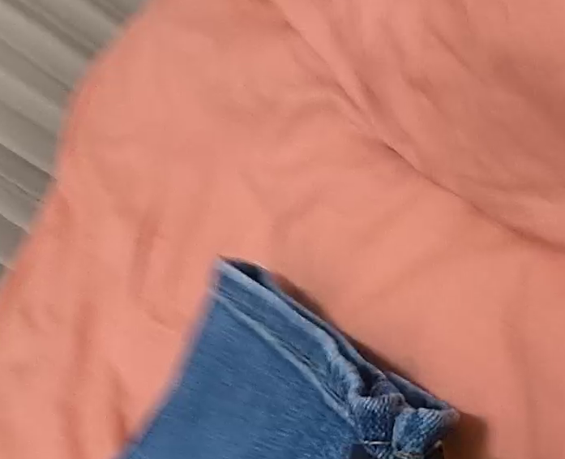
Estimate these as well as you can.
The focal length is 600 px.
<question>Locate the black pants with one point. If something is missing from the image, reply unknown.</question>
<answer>unknown</answer>
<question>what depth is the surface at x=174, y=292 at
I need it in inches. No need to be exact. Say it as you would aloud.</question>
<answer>Fourteen inches</answer>
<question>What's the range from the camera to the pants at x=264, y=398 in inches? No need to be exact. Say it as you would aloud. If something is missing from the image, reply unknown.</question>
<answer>Eight inches</answer>
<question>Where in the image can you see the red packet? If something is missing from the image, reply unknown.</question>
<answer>unknown</answer>
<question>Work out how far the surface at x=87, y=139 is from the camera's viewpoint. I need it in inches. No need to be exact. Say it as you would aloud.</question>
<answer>Twenty-six inches</answer>
